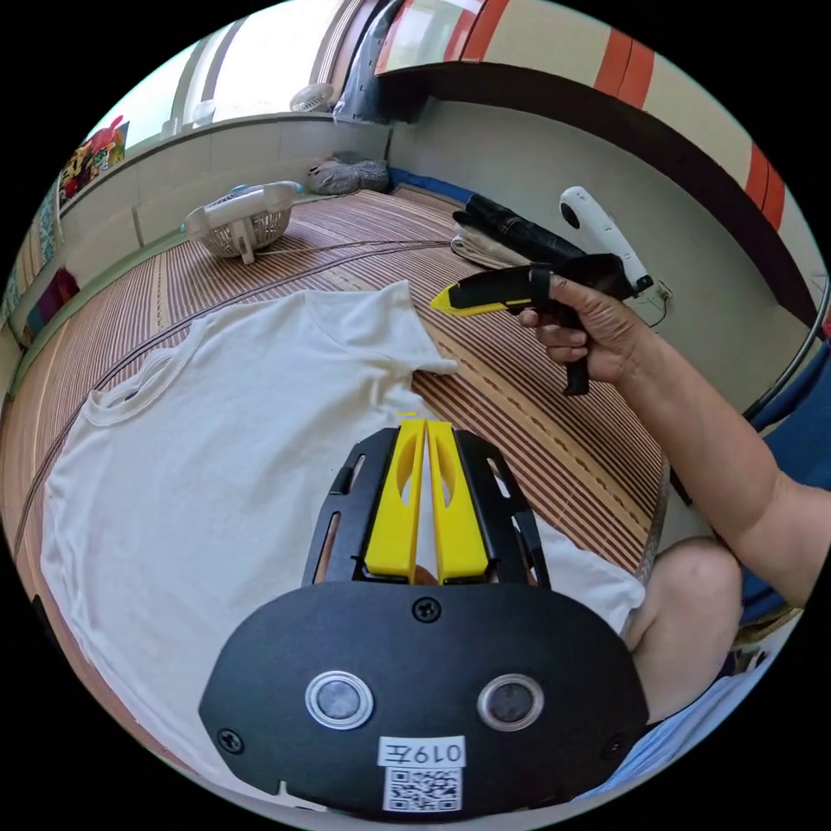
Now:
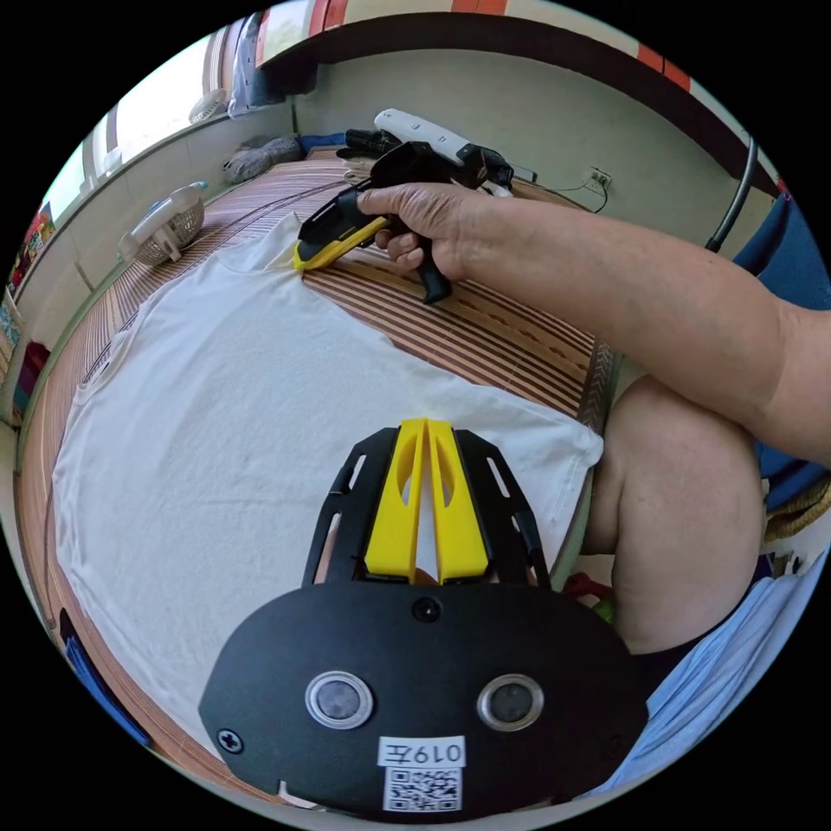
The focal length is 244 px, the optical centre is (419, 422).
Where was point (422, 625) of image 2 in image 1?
on the gripper
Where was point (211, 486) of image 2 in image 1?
hidden
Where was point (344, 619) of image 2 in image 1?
on the gripper
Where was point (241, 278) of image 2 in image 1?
[346, 353]
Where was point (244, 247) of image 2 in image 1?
[341, 299]
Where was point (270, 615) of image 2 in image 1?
on the gripper
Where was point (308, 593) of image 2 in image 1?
on the gripper
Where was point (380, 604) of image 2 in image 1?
on the gripper
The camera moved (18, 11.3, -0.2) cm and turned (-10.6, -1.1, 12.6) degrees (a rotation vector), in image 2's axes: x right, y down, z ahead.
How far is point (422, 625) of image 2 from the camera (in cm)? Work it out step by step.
Match in image 1: it moves with the camera, so can't triangulate
Depth by eye ≈ 4.4 cm
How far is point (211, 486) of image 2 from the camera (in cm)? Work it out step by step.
Match in image 1: hidden, so can't triangulate
Depth by eye ≈ 20.5 cm
